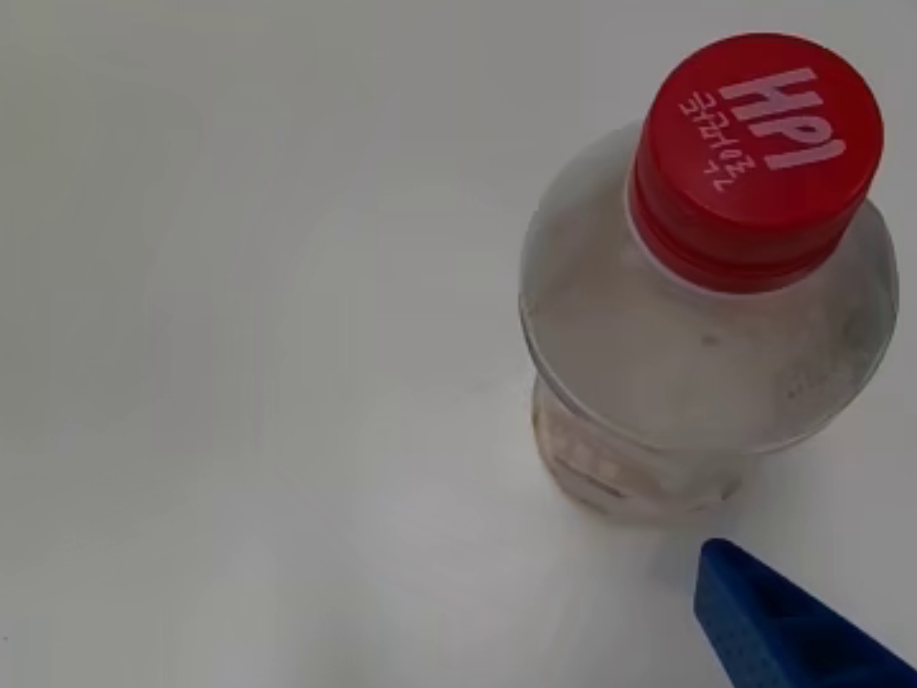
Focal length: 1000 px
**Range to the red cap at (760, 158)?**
Depth: 12.8 centimeters.

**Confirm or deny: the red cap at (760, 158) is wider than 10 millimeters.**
Yes.

